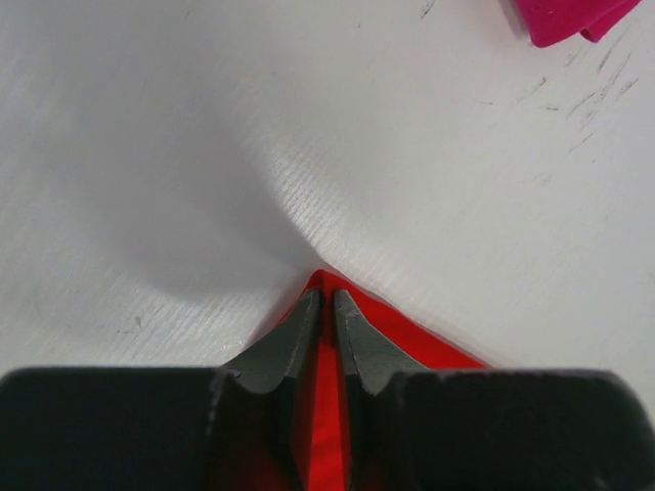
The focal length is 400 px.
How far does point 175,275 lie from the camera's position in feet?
0.447

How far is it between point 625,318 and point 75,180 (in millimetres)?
287

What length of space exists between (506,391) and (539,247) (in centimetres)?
17.9

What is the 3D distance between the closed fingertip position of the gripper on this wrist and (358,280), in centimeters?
1.9

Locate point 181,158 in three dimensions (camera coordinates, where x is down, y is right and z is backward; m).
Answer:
(-0.029, -0.045, -0.122)

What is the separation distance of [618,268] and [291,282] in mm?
185

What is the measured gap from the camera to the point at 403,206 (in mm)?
155

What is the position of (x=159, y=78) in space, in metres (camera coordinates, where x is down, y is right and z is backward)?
(-0.049, -0.048, -0.112)

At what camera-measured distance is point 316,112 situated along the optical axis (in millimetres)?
130

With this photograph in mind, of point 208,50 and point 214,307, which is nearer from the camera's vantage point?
point 208,50

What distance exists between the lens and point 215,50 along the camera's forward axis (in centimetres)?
11.4

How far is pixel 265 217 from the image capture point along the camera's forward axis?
139 millimetres

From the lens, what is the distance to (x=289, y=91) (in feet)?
0.409

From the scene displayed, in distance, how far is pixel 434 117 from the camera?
145mm

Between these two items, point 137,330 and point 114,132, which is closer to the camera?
point 114,132

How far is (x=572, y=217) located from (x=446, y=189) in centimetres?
7.6

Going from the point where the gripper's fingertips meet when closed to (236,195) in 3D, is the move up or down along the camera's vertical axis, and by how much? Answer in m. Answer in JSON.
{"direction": "up", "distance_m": 0.036}

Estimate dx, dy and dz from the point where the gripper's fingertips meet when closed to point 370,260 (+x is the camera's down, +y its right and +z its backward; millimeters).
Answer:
(-14, 18, -11)

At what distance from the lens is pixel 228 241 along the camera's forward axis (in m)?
0.138

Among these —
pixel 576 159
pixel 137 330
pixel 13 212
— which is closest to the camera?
pixel 13 212

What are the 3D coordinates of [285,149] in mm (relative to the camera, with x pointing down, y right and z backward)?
(-33, -15, -132)

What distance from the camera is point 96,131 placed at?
112 millimetres

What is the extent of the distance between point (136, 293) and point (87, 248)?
21mm

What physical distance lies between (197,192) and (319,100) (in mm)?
49

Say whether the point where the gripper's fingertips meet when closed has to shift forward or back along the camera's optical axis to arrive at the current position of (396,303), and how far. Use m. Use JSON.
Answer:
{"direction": "forward", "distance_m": 0.025}

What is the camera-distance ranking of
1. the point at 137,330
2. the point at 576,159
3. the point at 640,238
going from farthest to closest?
the point at 640,238 → the point at 576,159 → the point at 137,330
